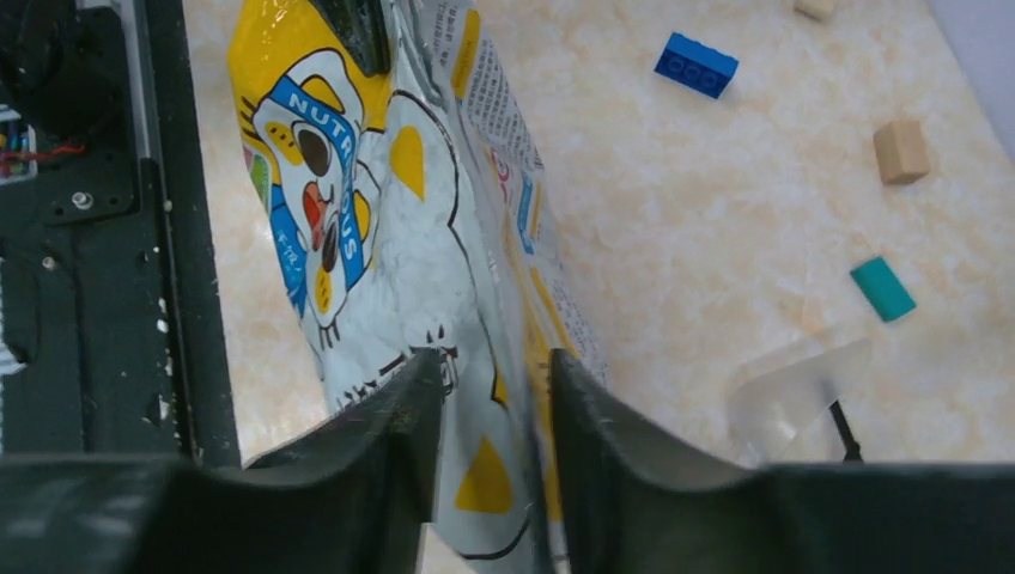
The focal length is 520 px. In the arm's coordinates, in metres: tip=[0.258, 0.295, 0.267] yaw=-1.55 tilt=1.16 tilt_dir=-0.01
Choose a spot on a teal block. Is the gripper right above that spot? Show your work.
Teal block: at (886, 293)
Spot straight below the gripper: (493, 361)
Offset right in the image: about 0.333 m
Offset up in the image: about 0.094 m
Image right, in the arm's axes = (cos(yaw), sin(yaw)) = (cos(-1.55), sin(-1.55)) = (0.021, -1.000)
Image up, in the arm's axes = (-sin(yaw), cos(yaw)) = (1.000, 0.021)
Move = offset right * image right + offset up * image up = 0.333 * (0.021, -1.000) + 0.094 * (1.000, 0.021) = (0.101, -0.331) m
Target = tip + move = (0.258, 0.295) + (0.101, -0.331) = (0.359, -0.036) m
Distance to move = sqrt(0.101^2 + (-0.331)^2) = 0.346 m
Lined up (within 0.02 m)? 0.346 >= 0.02, so no
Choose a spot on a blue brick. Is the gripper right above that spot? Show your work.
Blue brick: at (692, 65)
Spot straight below the gripper: (493, 361)
Offset right in the image: about 0.183 m
Offset up in the image: about 0.293 m
Image right, in the arm's axes = (cos(yaw), sin(yaw)) = (cos(-1.55), sin(-1.55)) = (0.021, -1.000)
Image up, in the arm's axes = (-sin(yaw), cos(yaw)) = (1.000, 0.021)
Move = offset right * image right + offset up * image up = 0.183 * (0.021, -1.000) + 0.293 * (1.000, 0.021) = (0.297, -0.177) m
Target = tip + move = (0.258, 0.295) + (0.297, -0.177) = (0.555, 0.118) m
Distance to move = sqrt(0.297^2 + (-0.177)^2) = 0.346 m
Lined up (within 0.02 m)? 0.346 >= 0.02, so no
